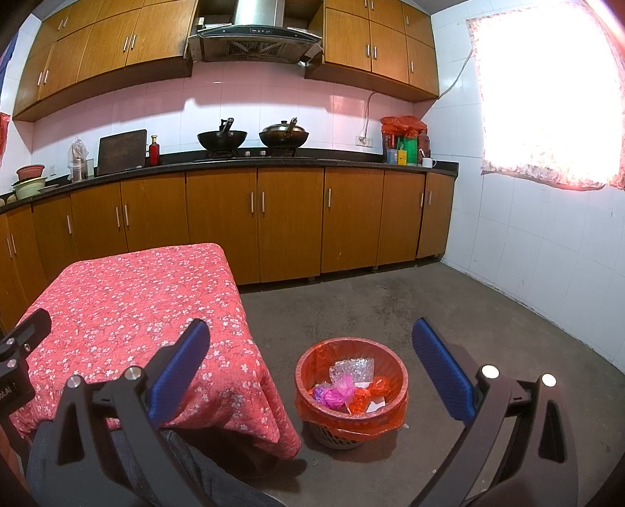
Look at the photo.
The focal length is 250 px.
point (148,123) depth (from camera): 1319 millimetres.
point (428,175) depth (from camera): 1599 millimetres.
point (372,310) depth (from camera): 1307 millimetres.
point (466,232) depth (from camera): 1689 millimetres.
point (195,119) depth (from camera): 1451 millimetres.
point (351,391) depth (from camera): 543 millimetres.
